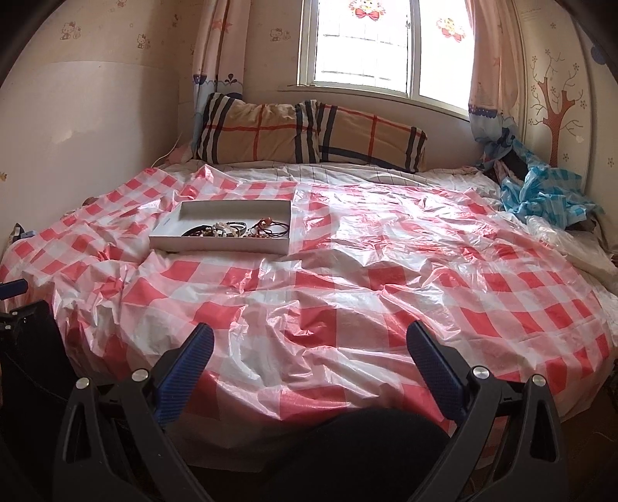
what is distance between the jewelry seen at (236, 230) and the spot at pixel (230, 77)
In centimeters, please. It may not be in the frame, in which case answer 'can't see it'.
110.9 centimeters
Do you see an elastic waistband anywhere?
no
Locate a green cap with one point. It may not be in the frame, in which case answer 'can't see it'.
can't see it
